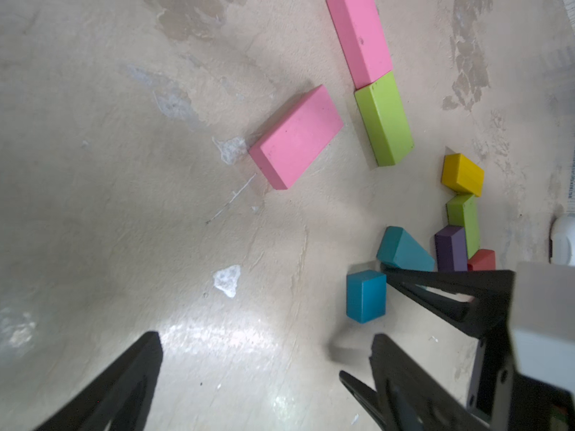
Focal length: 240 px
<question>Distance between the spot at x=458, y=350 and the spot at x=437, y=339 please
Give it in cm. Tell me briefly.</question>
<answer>I'd say 5.4 centimetres.</answer>
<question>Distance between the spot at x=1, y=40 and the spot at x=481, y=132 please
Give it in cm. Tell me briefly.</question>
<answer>I'd say 39.8 centimetres.</answer>
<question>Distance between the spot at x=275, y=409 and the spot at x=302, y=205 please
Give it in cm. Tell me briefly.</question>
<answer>I'd say 12.4 centimetres.</answer>
